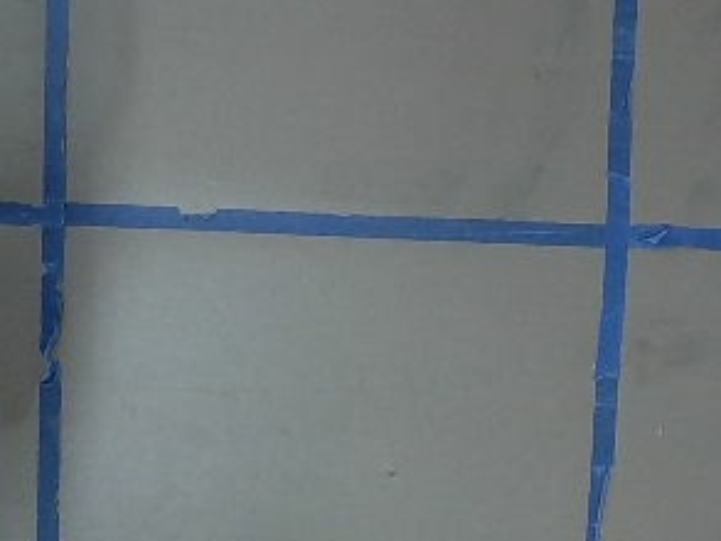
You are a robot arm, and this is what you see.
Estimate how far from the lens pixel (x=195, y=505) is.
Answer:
About 512 mm
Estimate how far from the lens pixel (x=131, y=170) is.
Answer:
About 504 mm
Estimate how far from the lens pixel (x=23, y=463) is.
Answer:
About 518 mm
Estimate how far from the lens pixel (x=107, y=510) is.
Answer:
About 517 mm
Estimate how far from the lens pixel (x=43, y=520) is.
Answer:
About 519 mm
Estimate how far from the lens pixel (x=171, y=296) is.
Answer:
About 506 mm
